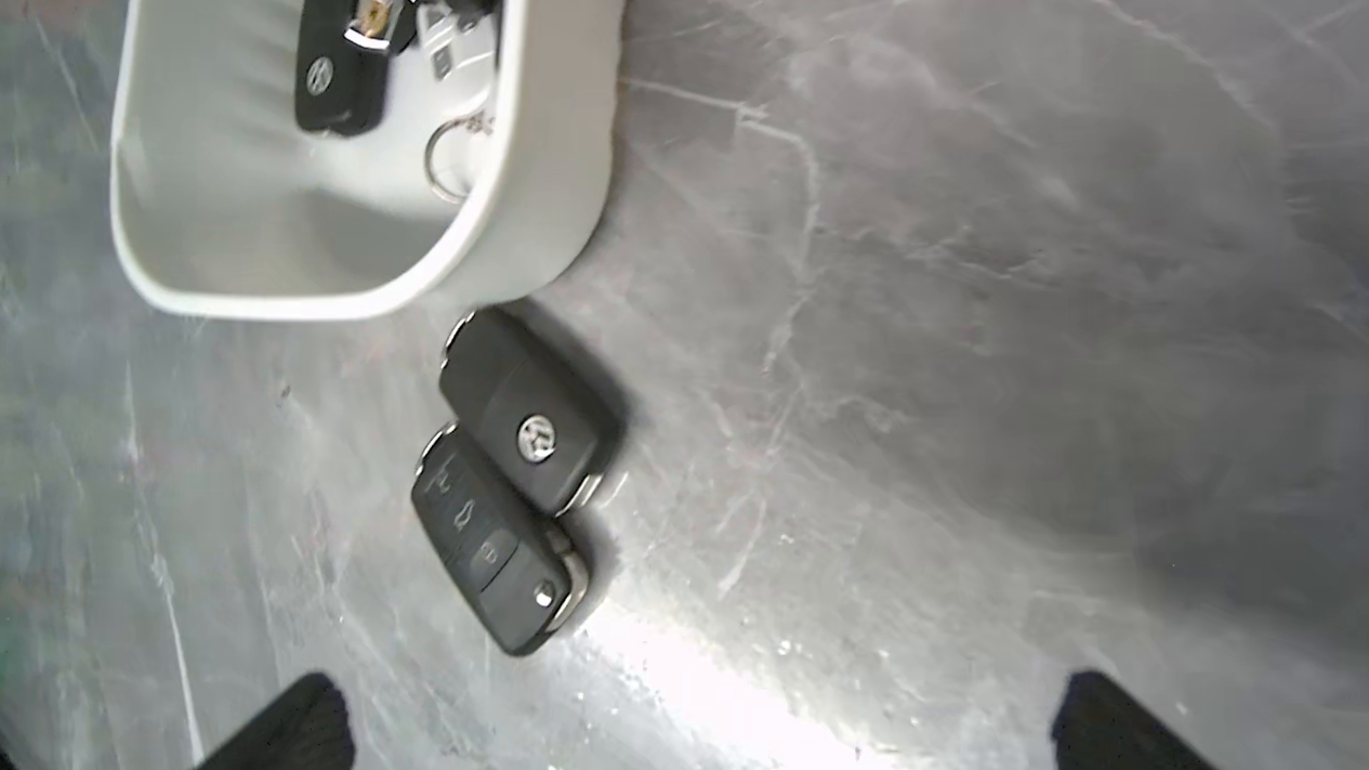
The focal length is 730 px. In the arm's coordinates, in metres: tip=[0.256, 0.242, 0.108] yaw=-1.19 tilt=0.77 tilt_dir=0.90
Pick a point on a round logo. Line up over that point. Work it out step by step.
Round logo: pixel (535, 435)
Where the gripper would land: (847, 586)
Gap right in the image ≈ -0.085 m
Gap up in the image ≈ 0.035 m
Image right, in the arm's axes = (cos(yaw), sin(yaw)) = (cos(-1.19), sin(-1.19)) = (0.372, -0.928)
Image up, in the arm's axes = (-sin(yaw), cos(yaw)) = (0.928, 0.372)
Move = gap right × image right + gap up × image up = -0.085 × (0.372, -0.928) + 0.035 × (0.928, 0.372) = (0.001, 0.092) m
New position = tip + move = (0.256, 0.242) + (0.001, 0.092) = (0.257, 0.334) m
Distance to move = √(0.001² + 0.092²) = 0.092 m
Lined up to begin with (within 0.02 m)? 0.092 ≥ 0.02, so no
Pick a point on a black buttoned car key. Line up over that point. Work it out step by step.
Black buttoned car key: pixel (340, 79)
Where the gripper would land: (847, 586)
Gap right in the image ≈ -0.173 m
Gap up in the image ≈ 0.154 m
Image right, in the arm's axes = (cos(yaw), sin(yaw)) = (cos(-1.19), sin(-1.19)) = (0.372, -0.928)
Image up, in the arm's axes = (-sin(yaw), cos(yaw)) = (0.928, 0.372)
Move = gap right × image right + gap up × image up = -0.173 × (0.372, -0.928) + 0.154 × (0.928, 0.372) = (0.079, 0.218) m
New position = tip + move = (0.256, 0.242) + (0.079, 0.218) = (0.335, 0.460) m
Distance to move = √(0.079² + 0.218²) = 0.232 m
Lined up to begin with (within 0.02 m)? 0.232 ≥ 0.02, so no
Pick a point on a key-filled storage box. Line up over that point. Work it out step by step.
Key-filled storage box: pixel (268, 219)
Where the gripper would land: (847, 586)
Gap right in the image ≈ -0.200 m
Gap up in the image ≈ 0.107 m
Image right, in the arm's axes = (cos(yaw), sin(yaw)) = (cos(-1.19), sin(-1.19)) = (0.372, -0.928)
Image up, in the arm's axes = (-sin(yaw), cos(yaw)) = (0.928, 0.372)
Move = gap right × image right + gap up × image up = -0.200 × (0.372, -0.928) + 0.107 × (0.928, 0.372) = (0.025, 0.225) m
New position = tip + move = (0.256, 0.242) + (0.025, 0.225) = (0.281, 0.467) m
Distance to move = √(0.025² + 0.225²) = 0.226 m
Lined up to begin with (within 0.02 m)? 0.226 ≥ 0.02, so no
